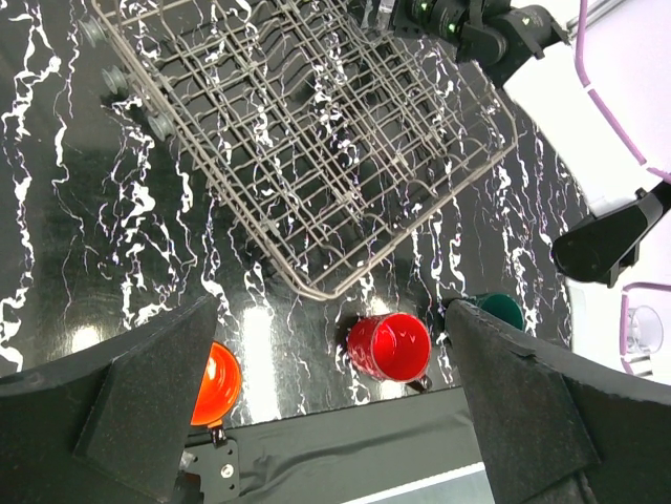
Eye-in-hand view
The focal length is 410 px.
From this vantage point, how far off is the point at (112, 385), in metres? It's 0.081 m away.
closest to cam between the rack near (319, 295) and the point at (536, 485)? Pretty sure it's the point at (536, 485).
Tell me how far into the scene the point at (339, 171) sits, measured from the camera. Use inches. The point at (339, 171) sits about 24.4 in away.
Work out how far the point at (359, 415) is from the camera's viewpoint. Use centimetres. Roughly 57.1 cm from the viewpoint.
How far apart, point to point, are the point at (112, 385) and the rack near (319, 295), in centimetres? Somewhere around 39.9 cm.
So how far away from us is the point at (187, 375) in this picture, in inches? It's about 4.8 in away.
